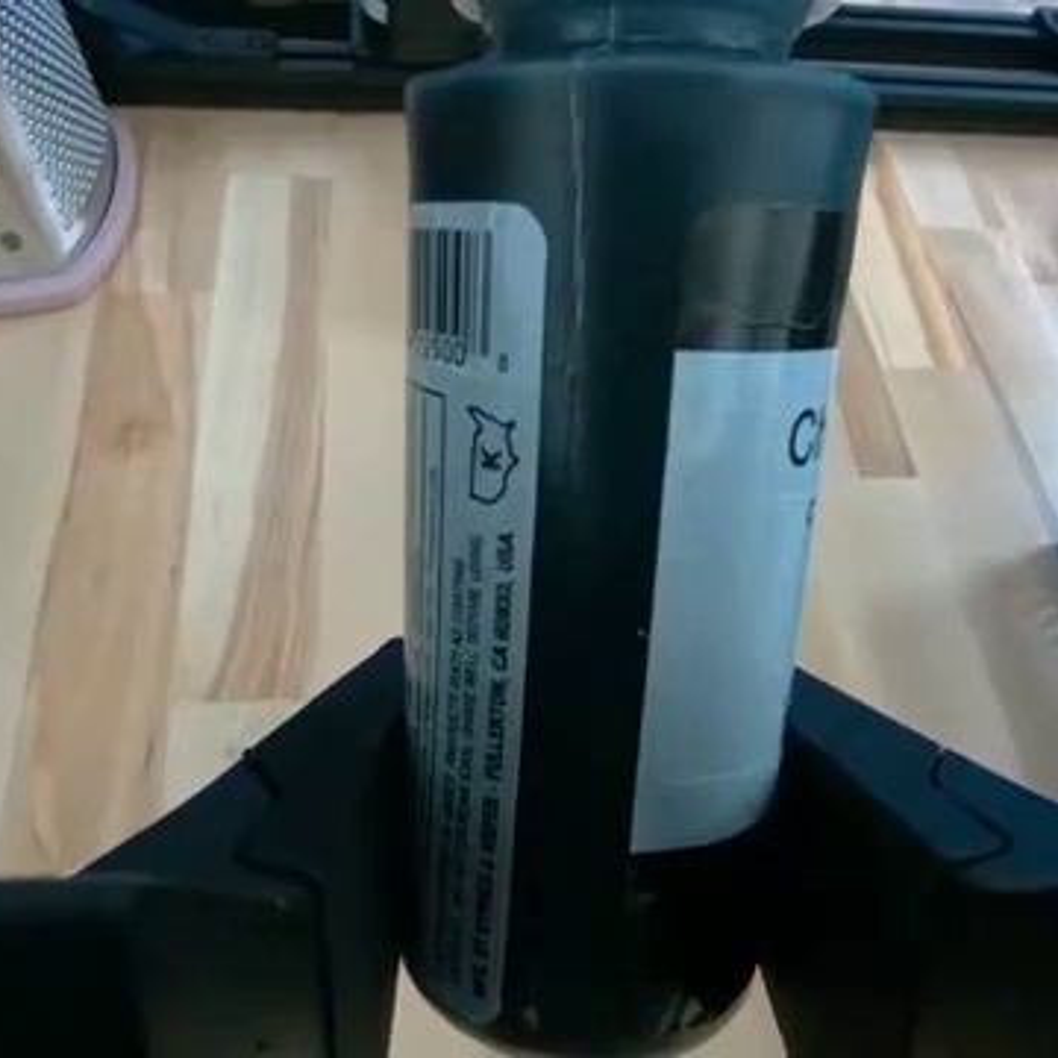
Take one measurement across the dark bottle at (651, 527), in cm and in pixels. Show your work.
True size ≈ 3.0 cm
Edge pixels: (410, 526), (810, 528)
Apparent size = √((810 − 410)² + (528 − 526)²) = 400 px
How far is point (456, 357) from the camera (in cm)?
6.7
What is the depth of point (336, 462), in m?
0.34
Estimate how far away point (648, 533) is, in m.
0.07
